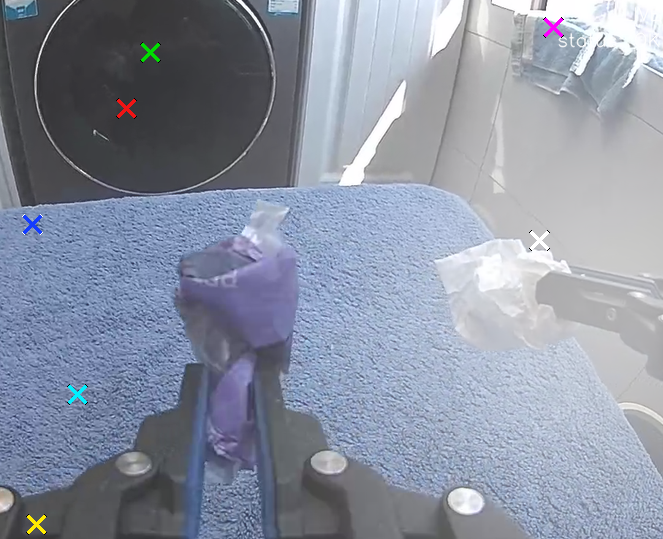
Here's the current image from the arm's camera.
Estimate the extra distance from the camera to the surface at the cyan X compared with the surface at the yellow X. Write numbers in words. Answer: Eighteen centimetres.
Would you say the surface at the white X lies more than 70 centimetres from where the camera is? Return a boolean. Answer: True
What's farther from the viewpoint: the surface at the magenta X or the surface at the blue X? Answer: The surface at the magenta X.
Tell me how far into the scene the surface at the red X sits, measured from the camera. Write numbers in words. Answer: Seventy-seven centimetres.
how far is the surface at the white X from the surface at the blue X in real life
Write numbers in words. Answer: Ninety-one centimetres.
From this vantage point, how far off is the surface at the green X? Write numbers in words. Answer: Seventy-two centimetres.
